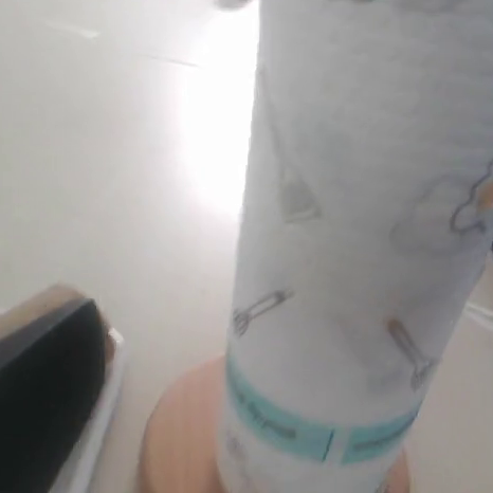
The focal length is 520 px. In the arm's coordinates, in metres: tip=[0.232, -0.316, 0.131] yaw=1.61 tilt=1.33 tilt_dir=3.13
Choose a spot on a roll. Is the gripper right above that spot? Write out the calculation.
Roll: at (369, 229)
Where the gripper would land: below the picture
Offset right in the picture: about 0.008 m
Offset up in the picture: about 0.024 m
Picture right, in the arm's axes = (cos(yaw), sin(yaw)) = (cos(1.61), sin(1.61)) = (-0.039, 0.999)
Picture up, in the arm's axes = (-sin(yaw), cos(yaw)) = (-0.999, -0.039)
Move = offset right * picture right + offset up * picture up = 0.008 * (-0.039, 0.999) + 0.024 * (-0.999, -0.039) = (-0.024, 0.007) m
New position = tip + move = (0.232, -0.316) + (-0.024, 0.007) = (0.208, -0.309) m
Length of the move = sqrt((-0.024)^2 + 0.007^2) = 0.025 m
Lined up (within 0.02 m)? 0.025 >= 0.02, so no
